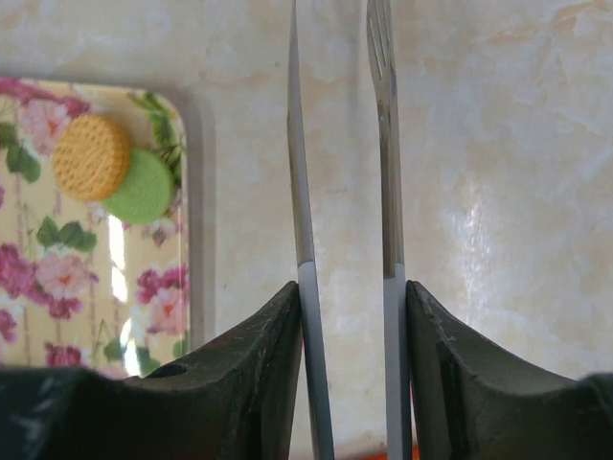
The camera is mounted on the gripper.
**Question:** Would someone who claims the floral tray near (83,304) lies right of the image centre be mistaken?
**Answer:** Yes

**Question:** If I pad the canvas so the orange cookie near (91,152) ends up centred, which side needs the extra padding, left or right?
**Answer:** Left

